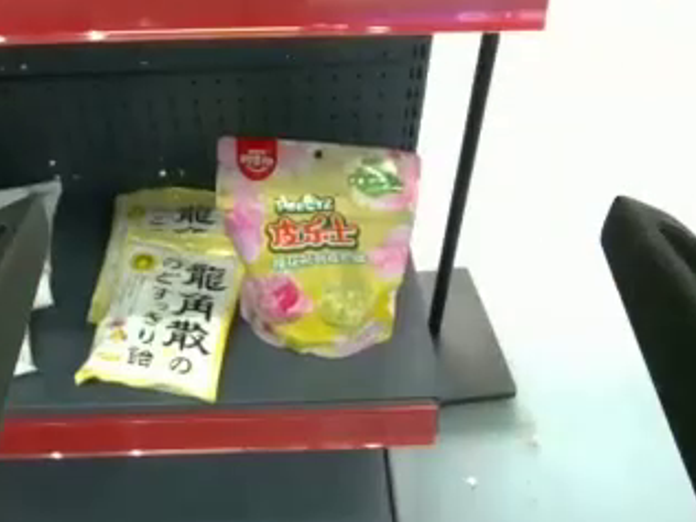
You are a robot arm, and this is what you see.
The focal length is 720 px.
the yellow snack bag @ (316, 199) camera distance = 0.607 m
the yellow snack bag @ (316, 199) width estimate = 0.153 m
